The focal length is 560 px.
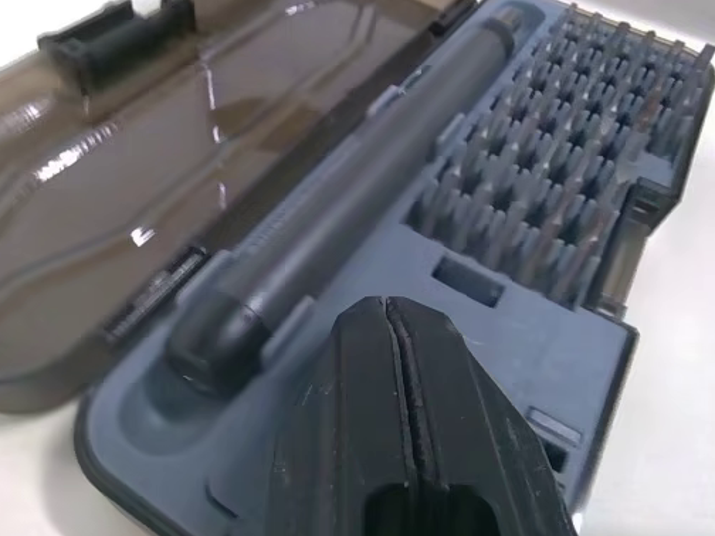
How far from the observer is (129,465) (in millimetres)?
88

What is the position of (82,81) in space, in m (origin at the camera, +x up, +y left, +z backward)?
(0.057, 0.083, -0.164)

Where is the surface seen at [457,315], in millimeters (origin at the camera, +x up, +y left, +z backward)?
(-9, -20, -113)

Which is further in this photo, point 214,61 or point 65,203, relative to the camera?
point 214,61

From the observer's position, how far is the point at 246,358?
0.097 meters

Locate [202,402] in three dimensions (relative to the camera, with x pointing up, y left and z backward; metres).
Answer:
(-0.023, 0.027, -0.096)

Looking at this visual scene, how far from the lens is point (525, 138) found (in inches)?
5.83

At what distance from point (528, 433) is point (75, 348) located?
8.6 centimetres

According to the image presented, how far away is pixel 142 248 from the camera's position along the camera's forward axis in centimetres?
13.2

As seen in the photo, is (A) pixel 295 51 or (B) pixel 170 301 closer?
(B) pixel 170 301

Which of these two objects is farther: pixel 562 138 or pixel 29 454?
pixel 562 138

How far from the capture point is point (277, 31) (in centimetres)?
19.5

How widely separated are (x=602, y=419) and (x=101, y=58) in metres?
0.167

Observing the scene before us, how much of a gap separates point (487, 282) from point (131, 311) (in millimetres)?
74

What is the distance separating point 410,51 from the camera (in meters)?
0.190

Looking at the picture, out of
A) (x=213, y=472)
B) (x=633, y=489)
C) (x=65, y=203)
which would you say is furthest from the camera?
(x=65, y=203)

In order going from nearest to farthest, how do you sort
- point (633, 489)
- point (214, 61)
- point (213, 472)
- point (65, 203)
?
point (213, 472) → point (633, 489) → point (65, 203) → point (214, 61)

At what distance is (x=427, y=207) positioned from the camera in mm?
130

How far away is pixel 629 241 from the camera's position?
0.133 meters

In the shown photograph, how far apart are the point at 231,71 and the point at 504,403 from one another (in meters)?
0.149

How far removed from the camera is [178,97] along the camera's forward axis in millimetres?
169

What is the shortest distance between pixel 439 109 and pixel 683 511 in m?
0.105
